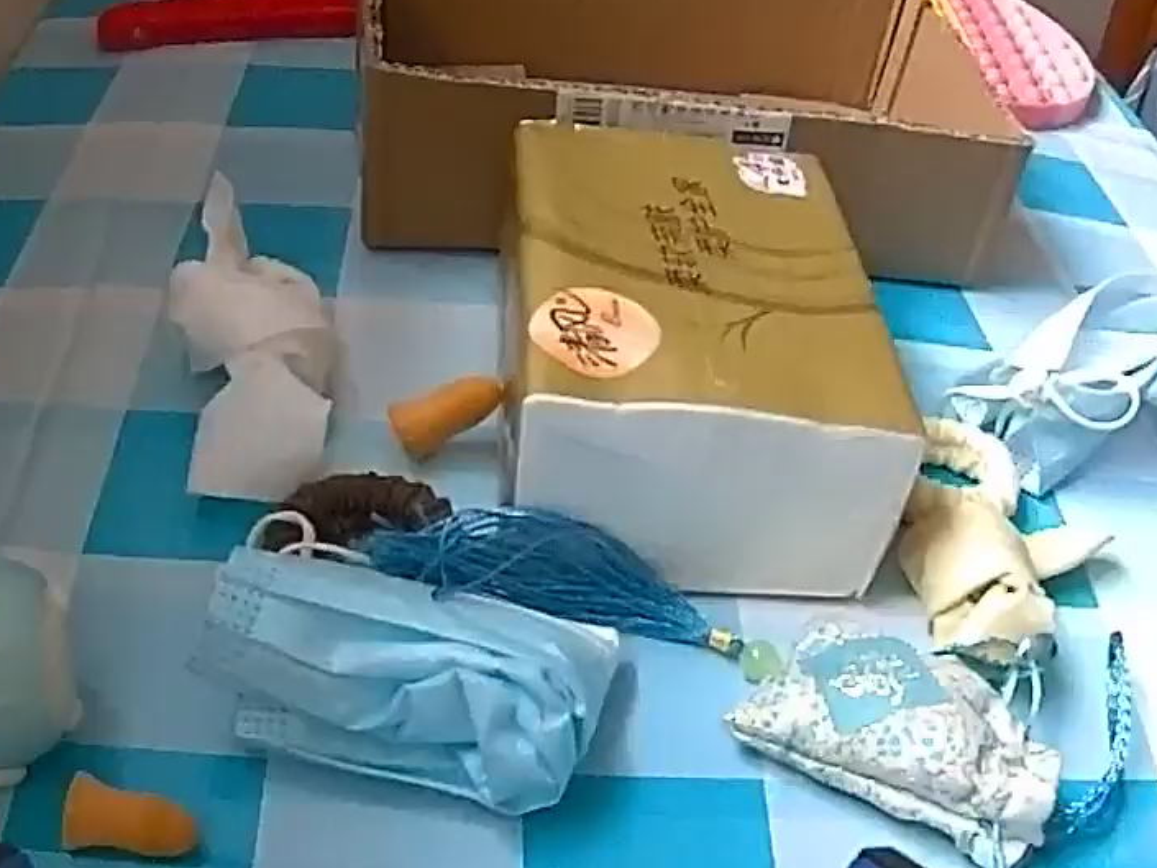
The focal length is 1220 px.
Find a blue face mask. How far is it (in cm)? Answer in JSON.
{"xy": [350, 668], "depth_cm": 24.7}
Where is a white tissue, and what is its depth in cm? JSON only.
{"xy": [250, 312], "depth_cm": 32.3}
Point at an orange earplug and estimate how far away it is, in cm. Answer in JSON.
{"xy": [104, 816], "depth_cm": 24.0}
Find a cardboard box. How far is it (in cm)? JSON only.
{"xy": [486, 31], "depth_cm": 46.2}
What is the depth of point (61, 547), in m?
0.305
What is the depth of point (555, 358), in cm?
26.8
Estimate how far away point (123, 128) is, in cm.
45.0
